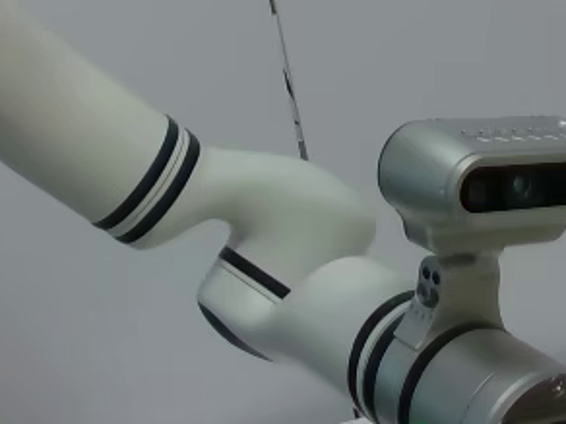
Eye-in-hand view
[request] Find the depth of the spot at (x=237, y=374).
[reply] 86.3 cm from the camera.
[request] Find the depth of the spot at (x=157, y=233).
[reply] 55.3 cm from the camera.
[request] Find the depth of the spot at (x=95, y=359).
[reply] 85.2 cm from the camera.
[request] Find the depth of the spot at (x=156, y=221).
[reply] 54.6 cm from the camera.
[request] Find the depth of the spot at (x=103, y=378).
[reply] 85.4 cm from the camera.
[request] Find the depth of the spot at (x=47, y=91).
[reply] 51.6 cm from the camera.
